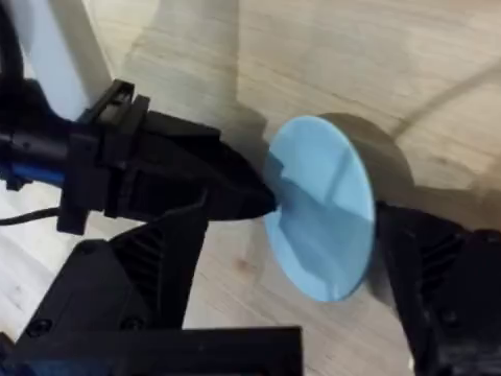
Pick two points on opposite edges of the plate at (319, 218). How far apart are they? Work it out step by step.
Physical size ≈ 11.3 cm
Edges: (318, 117), (322, 299)
Size in the image = √((322 − 318)² + (299 − 117)²) = 182 px
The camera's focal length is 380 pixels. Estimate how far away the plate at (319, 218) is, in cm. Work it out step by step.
Depth = focal length × physical size / size in the image = 380 × 11.3 / 182 = 23.6 cm
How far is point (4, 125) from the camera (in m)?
0.202
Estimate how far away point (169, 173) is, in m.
0.208
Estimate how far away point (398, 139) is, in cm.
23.5
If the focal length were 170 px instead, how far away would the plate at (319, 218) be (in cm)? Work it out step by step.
Depth = focal length × physical size / size in the image = 170 × 11.3 / 182 = 10.6 cm
